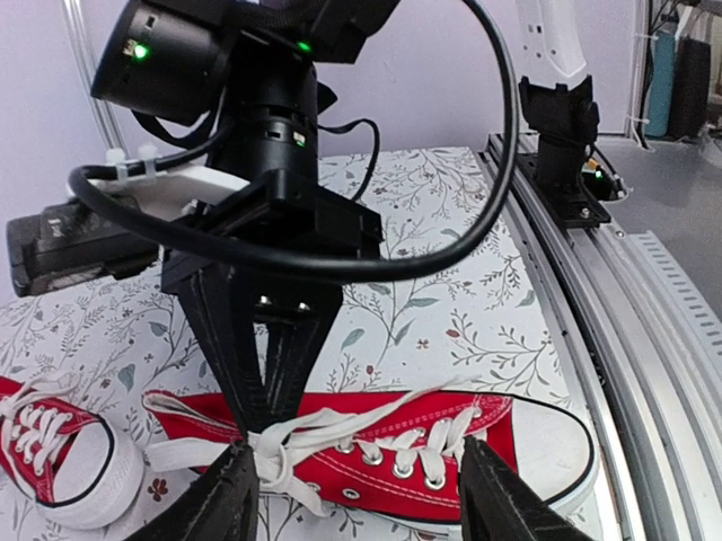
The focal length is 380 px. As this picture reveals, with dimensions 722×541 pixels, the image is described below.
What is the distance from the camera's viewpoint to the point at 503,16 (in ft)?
1.677

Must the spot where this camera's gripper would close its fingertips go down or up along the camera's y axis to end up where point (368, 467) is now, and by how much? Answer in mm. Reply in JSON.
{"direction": "down", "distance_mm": 42}

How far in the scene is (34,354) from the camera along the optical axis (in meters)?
0.323

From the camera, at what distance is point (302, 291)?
0.532ft

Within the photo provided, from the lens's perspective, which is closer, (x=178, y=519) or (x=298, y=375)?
(x=178, y=519)

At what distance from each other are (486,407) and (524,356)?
83 mm

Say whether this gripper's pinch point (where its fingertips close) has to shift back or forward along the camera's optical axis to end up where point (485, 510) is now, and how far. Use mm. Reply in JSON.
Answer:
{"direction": "back", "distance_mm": 19}

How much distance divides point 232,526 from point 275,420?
7.8 centimetres

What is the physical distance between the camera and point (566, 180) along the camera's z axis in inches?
16.18

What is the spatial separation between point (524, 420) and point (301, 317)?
12.6 cm

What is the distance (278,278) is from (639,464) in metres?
0.253

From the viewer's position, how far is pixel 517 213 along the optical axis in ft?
1.466

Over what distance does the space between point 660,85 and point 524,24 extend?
43.8 centimetres

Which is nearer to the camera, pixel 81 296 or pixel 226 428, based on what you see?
pixel 226 428

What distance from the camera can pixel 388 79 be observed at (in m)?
0.585

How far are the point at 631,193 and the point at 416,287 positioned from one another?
0.340 meters

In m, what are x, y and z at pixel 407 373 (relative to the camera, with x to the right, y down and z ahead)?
(0.036, 0.077, 0.264)

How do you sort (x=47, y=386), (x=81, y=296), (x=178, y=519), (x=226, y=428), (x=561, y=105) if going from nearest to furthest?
(x=178, y=519) → (x=226, y=428) → (x=47, y=386) → (x=561, y=105) → (x=81, y=296)

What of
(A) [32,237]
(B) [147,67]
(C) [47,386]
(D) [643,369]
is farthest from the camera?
(C) [47,386]

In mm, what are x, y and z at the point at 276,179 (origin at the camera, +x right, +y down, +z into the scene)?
(-28, -30, 129)

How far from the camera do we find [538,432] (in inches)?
6.61

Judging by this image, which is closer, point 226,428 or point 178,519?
point 178,519

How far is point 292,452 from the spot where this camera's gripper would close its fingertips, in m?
0.077

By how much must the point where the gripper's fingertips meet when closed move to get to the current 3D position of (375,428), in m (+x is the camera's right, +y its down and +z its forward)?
(0.009, 0.036, 0.099)

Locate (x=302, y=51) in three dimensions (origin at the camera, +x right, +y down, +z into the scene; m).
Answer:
(-0.029, -0.112, 0.179)

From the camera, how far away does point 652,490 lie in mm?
161

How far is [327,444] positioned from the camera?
0.170 metres
